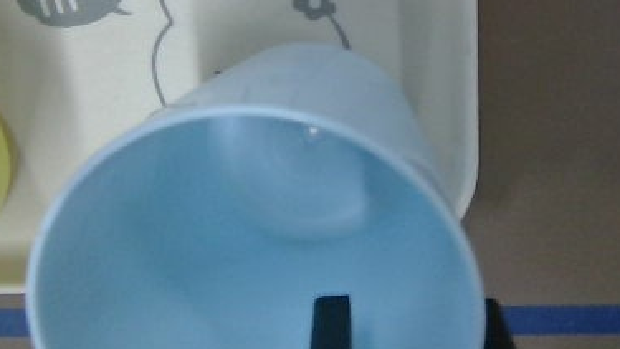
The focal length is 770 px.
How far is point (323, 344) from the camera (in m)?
0.14
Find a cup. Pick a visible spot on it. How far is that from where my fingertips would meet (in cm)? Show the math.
Where the fingertips would meet: pixel (415, 344), depth ≈ 16.0 cm
Cup: pixel (253, 248), depth ≈ 19.6 cm
Forward = object depth - fingertip depth = 19.6 - 16.0 = 3.6 cm
Right of the fingertips ≈ -3.9 cm
Down from the fingertips ≈ -1.2 cm
Straight-line distance = √(forward² + right² + down²) = √(3.6² + (-3.9)² + (-1.2)²) = 5.4 cm
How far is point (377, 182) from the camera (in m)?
0.20
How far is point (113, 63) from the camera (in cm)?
20.4
